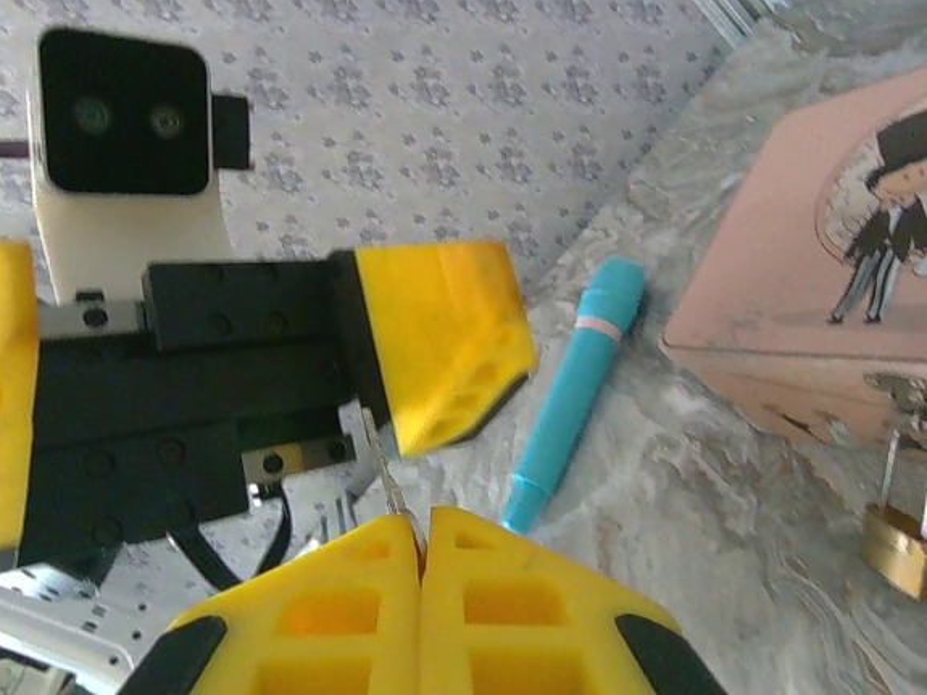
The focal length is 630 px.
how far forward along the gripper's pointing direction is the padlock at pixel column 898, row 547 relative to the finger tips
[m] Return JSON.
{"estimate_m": 0.116}

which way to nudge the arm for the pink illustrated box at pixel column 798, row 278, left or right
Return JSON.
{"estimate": "right"}

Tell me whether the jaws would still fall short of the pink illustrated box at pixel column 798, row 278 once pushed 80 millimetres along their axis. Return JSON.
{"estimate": true}

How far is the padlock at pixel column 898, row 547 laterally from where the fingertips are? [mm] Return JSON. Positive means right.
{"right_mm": 195}

